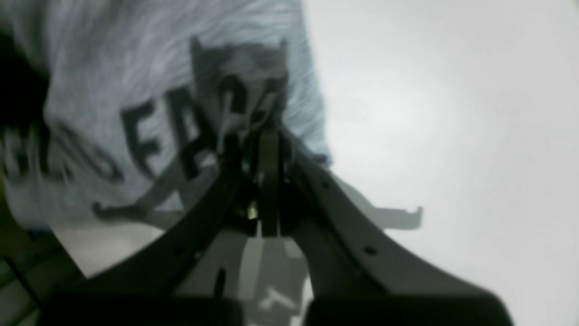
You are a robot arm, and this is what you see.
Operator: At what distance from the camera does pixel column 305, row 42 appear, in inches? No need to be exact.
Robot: 5 inches
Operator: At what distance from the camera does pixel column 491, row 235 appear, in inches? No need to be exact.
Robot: 5 inches
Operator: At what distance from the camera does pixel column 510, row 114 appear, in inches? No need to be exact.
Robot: 4 inches
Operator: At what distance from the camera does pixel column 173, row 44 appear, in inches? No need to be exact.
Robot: 5 inches
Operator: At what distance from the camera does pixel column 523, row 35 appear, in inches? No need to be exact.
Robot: 4 inches
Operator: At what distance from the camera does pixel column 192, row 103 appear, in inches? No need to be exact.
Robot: 5 inches
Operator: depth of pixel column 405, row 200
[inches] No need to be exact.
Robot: 5 inches
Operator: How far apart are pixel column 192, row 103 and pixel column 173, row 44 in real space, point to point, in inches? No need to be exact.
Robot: 1 inch
